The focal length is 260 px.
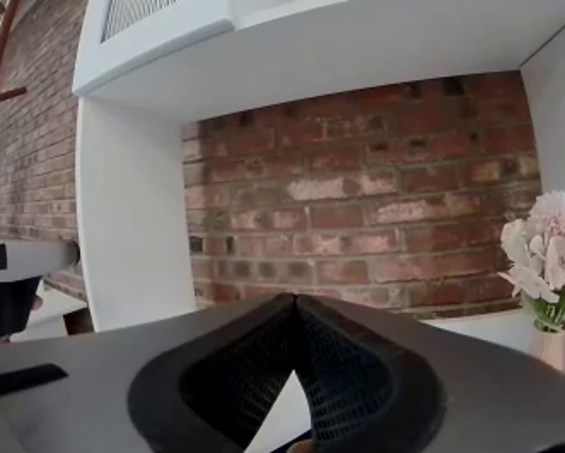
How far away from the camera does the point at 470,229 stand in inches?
17.18

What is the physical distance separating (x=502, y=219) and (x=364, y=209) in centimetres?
27.9

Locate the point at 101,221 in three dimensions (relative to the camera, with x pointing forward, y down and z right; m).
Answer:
(0.377, 0.002, -0.291)

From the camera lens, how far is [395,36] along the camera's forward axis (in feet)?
0.768

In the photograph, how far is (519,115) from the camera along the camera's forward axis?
0.360 metres

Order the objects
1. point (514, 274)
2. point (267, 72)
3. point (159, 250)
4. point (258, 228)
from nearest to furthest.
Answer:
1. point (514, 274)
2. point (267, 72)
3. point (159, 250)
4. point (258, 228)

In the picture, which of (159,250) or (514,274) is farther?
(159,250)

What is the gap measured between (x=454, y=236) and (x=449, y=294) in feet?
0.392

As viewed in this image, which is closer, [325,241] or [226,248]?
[325,241]

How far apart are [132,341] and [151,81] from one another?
37.1 centimetres

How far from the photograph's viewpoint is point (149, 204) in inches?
18.63

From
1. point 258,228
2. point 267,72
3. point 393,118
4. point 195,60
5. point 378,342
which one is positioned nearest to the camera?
point 378,342

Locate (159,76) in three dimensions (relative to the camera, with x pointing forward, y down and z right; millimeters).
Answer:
(300, -201, -175)

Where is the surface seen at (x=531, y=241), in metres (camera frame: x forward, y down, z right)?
(0.185, 0.026, 0.229)

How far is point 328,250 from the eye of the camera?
0.539 m

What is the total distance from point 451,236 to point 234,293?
1.630 feet

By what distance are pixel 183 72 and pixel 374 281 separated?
1.654 feet

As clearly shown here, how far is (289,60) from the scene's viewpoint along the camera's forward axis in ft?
0.951

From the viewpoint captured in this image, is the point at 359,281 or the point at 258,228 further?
the point at 258,228

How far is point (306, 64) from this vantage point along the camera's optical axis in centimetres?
30.3

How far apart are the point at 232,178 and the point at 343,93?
315mm

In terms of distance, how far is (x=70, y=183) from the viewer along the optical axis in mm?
846

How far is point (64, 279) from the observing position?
94.8cm
